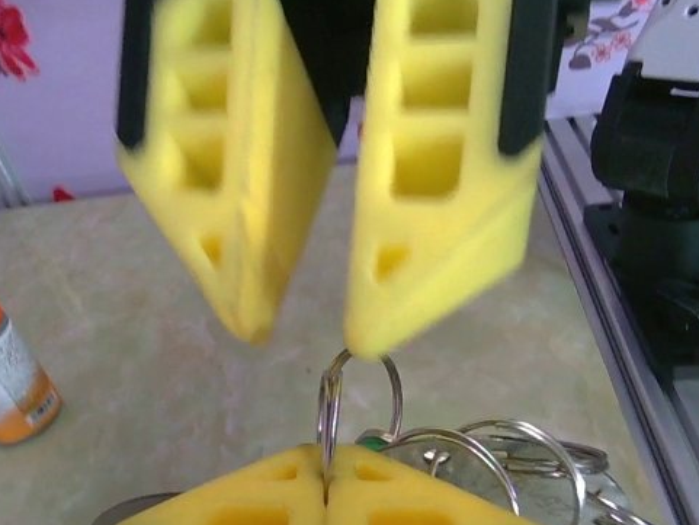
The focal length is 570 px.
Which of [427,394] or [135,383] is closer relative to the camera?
[427,394]

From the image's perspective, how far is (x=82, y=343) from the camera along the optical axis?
48.7cm

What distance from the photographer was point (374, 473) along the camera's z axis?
81 mm

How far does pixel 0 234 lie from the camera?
0.708 m

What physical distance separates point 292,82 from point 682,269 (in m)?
0.365

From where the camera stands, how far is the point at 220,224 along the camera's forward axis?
0.295 ft

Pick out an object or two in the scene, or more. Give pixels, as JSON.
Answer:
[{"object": "keyring", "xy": [327, 413]}]

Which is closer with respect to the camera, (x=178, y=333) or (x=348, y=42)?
(x=348, y=42)

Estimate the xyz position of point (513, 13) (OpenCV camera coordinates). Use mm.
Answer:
(23, -35, 81)

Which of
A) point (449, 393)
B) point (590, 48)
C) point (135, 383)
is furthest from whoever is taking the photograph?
point (590, 48)

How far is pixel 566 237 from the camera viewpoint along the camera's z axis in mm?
497

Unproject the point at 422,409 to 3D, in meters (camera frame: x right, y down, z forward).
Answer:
(0.046, 0.093, 0.367)

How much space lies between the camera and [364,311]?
3.30 inches

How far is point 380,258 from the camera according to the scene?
0.279 ft

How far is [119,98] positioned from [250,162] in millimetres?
27

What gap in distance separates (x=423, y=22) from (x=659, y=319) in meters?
0.359

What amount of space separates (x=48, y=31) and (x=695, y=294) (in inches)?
29.18

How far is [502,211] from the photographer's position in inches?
3.20
